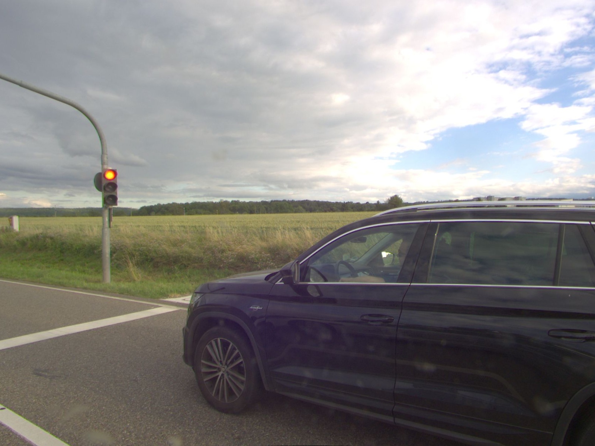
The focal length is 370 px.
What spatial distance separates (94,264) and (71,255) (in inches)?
145

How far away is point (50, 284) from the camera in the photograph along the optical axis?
1104 cm

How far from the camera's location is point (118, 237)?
17.6 m

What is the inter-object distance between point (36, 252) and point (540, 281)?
25.1 metres

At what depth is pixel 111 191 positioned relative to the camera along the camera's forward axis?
1151cm

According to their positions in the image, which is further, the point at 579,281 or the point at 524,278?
the point at 524,278

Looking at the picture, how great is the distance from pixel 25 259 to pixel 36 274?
868cm

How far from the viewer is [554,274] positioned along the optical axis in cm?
204

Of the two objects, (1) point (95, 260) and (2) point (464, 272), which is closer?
(2) point (464, 272)

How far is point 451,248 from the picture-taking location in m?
2.30

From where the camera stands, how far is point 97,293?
30.4ft

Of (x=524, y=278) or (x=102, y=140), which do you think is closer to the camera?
(x=524, y=278)

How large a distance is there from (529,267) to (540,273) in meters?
0.08

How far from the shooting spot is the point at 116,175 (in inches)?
457

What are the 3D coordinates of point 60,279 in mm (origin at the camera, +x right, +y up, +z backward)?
(-7298, -1681, -11439)

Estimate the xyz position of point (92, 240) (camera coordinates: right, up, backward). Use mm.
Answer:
(-10161, -860, -18418)

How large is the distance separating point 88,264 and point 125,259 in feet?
7.42

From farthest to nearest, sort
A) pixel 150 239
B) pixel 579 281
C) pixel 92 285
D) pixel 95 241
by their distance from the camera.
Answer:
pixel 95 241 → pixel 150 239 → pixel 92 285 → pixel 579 281

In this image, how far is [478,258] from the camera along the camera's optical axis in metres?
2.30

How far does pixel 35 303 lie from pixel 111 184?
464 cm

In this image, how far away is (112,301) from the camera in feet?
26.7

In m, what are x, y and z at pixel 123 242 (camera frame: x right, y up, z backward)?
(-8.12, -0.88, -17.29)

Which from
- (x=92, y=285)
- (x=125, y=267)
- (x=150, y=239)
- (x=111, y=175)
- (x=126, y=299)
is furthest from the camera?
(x=150, y=239)
